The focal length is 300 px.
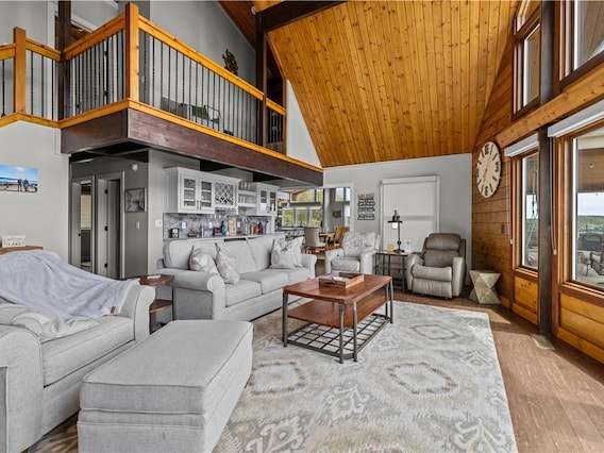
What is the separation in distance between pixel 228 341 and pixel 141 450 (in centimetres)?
60

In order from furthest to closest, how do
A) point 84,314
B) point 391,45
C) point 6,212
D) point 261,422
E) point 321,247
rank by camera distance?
point 321,247 → point 391,45 → point 6,212 → point 84,314 → point 261,422

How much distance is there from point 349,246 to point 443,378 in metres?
3.54

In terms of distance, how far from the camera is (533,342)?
2.79 m

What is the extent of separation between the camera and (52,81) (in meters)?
3.83

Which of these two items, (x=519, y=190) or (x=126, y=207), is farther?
(x=126, y=207)

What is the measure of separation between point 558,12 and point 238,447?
14.9ft

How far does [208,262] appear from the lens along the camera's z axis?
337cm

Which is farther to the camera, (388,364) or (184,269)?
(184,269)

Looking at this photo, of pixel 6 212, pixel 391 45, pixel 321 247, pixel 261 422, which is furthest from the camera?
pixel 321 247

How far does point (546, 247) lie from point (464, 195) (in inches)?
108

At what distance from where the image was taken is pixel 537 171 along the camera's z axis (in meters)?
3.33

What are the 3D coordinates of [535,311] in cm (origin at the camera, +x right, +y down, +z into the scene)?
(265, 95, 329)

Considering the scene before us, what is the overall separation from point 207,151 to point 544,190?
3.77 m

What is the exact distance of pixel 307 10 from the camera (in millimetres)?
4519

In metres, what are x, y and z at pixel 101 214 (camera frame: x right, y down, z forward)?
(-3.49, -0.22, 5.43)

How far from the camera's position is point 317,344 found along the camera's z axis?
2.74m

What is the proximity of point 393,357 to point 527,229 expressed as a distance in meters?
2.61

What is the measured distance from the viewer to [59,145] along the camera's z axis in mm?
3582

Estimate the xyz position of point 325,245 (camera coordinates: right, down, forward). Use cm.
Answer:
(76, 57, 918)

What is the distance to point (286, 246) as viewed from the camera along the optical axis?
14.5ft

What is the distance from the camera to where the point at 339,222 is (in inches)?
481

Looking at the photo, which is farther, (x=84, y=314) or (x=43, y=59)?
(x=43, y=59)
